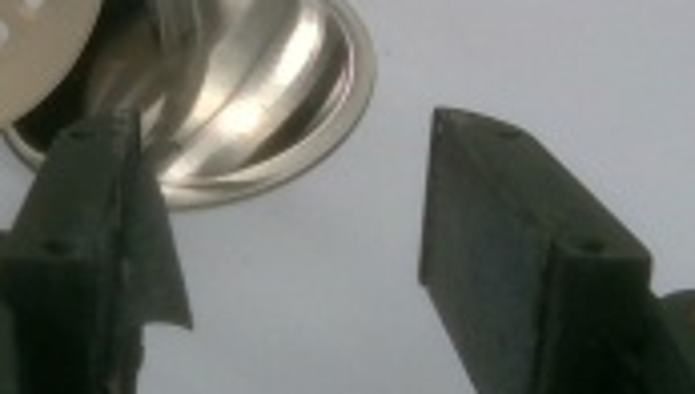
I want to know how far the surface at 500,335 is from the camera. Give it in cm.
About 9 centimetres
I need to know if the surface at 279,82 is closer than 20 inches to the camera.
Yes
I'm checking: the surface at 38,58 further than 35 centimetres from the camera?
No
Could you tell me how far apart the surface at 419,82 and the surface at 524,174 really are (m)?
About 0.25 metres
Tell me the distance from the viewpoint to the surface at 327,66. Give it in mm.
About 334 millimetres
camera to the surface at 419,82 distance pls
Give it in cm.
About 34 centimetres
